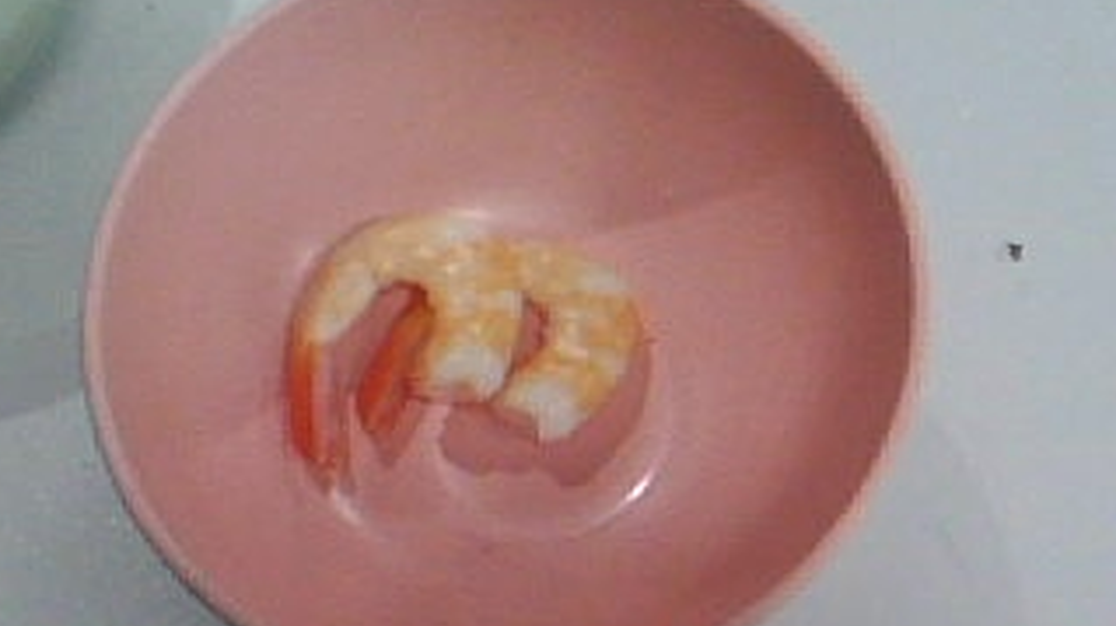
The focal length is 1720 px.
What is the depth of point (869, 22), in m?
0.36
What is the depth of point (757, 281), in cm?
31.0
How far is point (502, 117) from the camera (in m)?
0.32
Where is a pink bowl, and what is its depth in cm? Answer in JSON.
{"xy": [585, 89], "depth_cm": 31.7}
